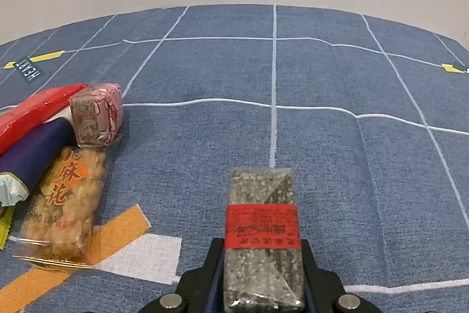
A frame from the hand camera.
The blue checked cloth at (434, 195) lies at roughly 0.150 metres from the camera.
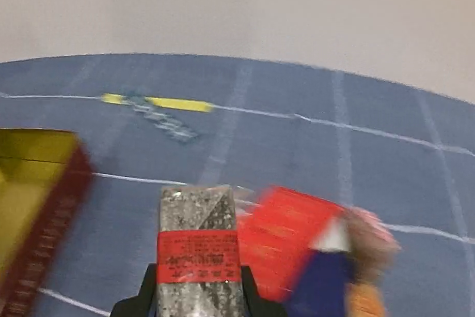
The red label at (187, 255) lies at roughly 0.098 metres from the camera.
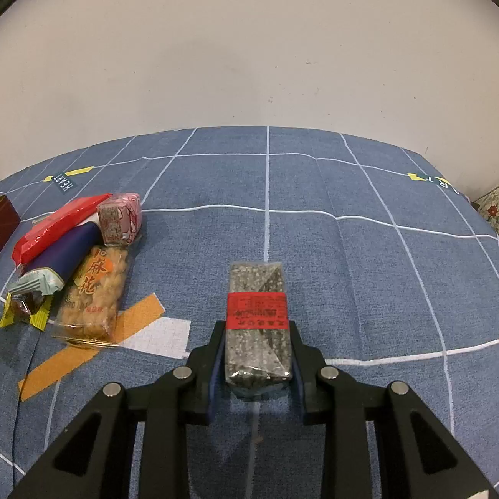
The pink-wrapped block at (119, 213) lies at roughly 0.144 metres from the camera.
